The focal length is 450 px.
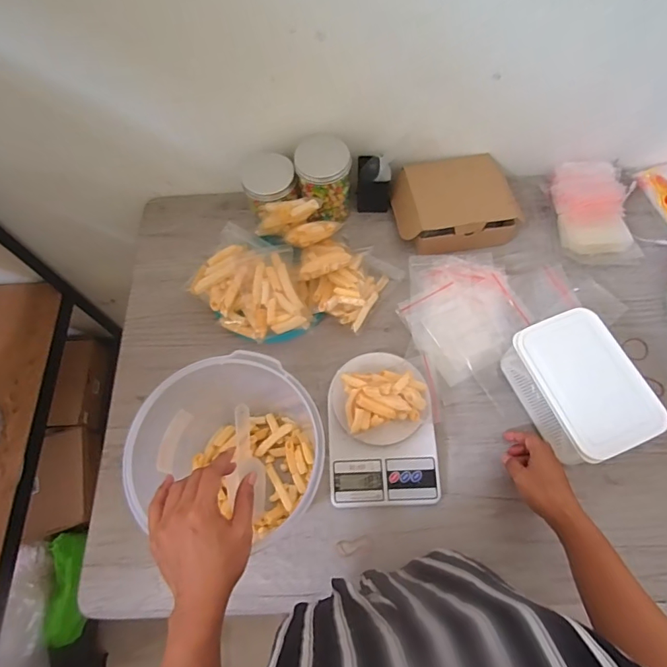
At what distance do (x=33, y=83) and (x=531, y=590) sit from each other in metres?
0.985

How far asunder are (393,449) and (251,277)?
0.336 meters

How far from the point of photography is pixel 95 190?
866 mm

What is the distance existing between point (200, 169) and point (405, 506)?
0.641 metres

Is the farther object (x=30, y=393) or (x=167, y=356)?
(x=30, y=393)

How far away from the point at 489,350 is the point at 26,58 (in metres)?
0.796

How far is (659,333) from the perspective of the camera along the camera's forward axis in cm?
70.4

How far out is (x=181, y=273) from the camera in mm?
807

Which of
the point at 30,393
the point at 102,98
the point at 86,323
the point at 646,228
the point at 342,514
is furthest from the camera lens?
the point at 86,323

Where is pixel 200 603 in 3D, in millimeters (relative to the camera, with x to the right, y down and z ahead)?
(-117, 237, 395)

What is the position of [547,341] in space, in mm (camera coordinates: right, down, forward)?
(289, 10, 608)

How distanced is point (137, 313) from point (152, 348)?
0.249 feet

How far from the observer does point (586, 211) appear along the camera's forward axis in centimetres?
75.7

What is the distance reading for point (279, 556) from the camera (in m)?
0.600

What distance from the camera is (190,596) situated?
400 millimetres

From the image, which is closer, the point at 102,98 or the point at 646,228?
the point at 102,98

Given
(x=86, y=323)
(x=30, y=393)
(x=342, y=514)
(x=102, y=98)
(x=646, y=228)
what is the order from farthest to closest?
(x=86, y=323) → (x=30, y=393) → (x=646, y=228) → (x=102, y=98) → (x=342, y=514)

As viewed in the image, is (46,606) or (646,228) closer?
(646,228)

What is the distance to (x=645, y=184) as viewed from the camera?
2.687 ft

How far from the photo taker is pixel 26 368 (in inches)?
40.91

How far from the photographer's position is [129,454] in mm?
493

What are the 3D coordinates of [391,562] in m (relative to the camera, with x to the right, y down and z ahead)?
(0.077, 0.307, 0.602)

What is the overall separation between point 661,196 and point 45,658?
1.655 meters
